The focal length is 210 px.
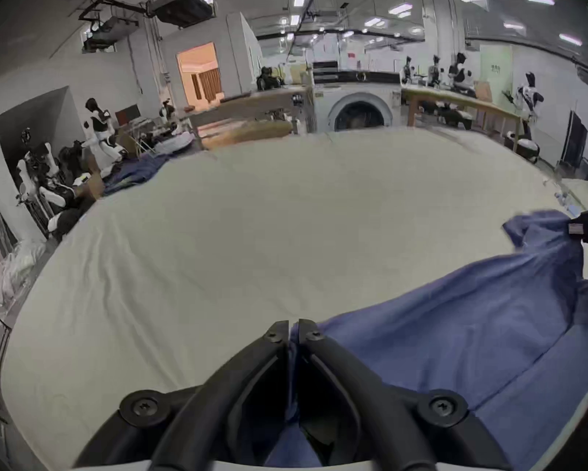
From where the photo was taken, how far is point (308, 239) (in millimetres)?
324

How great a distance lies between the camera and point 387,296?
0.234m

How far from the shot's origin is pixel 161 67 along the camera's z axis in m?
3.535

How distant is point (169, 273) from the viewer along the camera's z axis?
0.295 metres

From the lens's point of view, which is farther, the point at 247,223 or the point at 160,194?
the point at 160,194

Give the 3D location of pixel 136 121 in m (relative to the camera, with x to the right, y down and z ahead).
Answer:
(-3.737, -2.704, 3.527)

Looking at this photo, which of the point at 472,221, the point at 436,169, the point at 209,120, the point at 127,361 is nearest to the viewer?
the point at 127,361

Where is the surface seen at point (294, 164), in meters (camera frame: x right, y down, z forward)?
(0.002, -0.195, 0.554)

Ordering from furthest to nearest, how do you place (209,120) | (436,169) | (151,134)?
(151,134) > (209,120) > (436,169)

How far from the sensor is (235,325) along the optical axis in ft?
0.744

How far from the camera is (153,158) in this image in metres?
0.780

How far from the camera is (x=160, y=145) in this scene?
2.856 m

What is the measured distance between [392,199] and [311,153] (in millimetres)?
325

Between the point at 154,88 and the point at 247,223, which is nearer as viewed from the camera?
the point at 247,223

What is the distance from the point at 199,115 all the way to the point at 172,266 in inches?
47.82

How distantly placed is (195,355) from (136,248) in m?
0.284

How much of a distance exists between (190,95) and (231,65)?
4.739 ft

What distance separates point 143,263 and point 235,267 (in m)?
0.190

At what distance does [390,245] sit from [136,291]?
1.341 ft

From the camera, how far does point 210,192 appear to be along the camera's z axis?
487 millimetres

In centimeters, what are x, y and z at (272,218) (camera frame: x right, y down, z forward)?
(-3.8, -3.0, 37.5)

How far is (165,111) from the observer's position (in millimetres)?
2493
